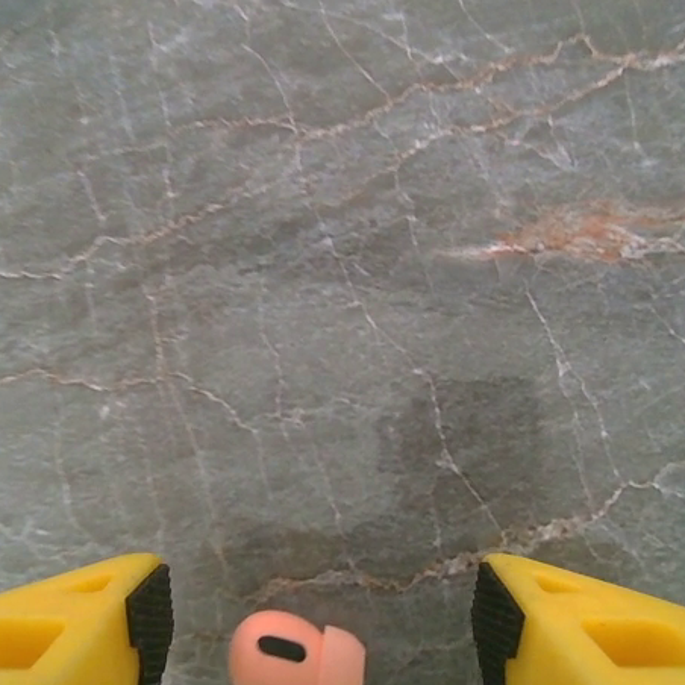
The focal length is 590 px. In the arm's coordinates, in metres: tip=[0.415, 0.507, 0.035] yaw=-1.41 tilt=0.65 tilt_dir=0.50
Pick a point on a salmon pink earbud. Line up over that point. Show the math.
Salmon pink earbud: at (291, 667)
Spot straight below the gripper: (335, 570)
Offset right in the image ≈ -0.005 m
Offset up in the image ≈ -0.012 m
Image right, in the arm's axes = (cos(yaw), sin(yaw)) = (cos(-1.41), sin(-1.41)) = (0.160, -0.987)
Image up, in the arm's axes = (-sin(yaw), cos(yaw)) = (0.987, 0.160)
Move = offset right × image right + offset up × image up = -0.005 × (0.160, -0.987) + (-0.012) × (0.987, 0.160) = (-0.013, 0.003) m
Goal = tip + move = (0.415, 0.507) + (-0.013, 0.003) = (0.402, 0.510) m
Length of the move = √((-0.013)² + 0.003²) = 0.013 m
Lined up before moving (within 0.02 m)? 0.013 < 0.02, so yes
